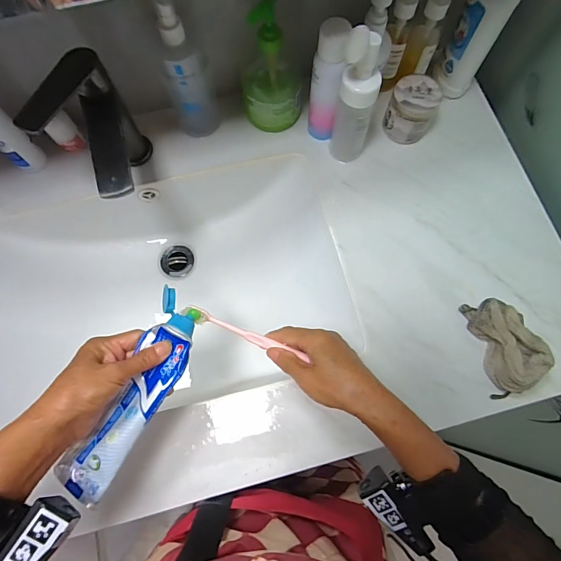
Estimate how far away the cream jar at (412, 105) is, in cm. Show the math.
Opposite edges: (424, 75), (400, 144)
Actual size ≈ 10.4 cm
Size in the image = √((424 − 400)² + (144 − 75)²) = 73 px
Focal length ≈ 360 px
Distance from the camera = focal length × actual size / size in the image = 360 × 10.4 / 73 = 51.3 cm
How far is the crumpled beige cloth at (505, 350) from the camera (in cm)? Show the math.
Opposite edges: (489, 297), (523, 392)
Actual size ≈ 12.1 cm
Size in the image = √((523 − 489)² + (392 − 297)²) = 101 px
Distance from the camera = focal length × actual size / size in the image = 360 × 12.1 / 101 = 43.1 cm
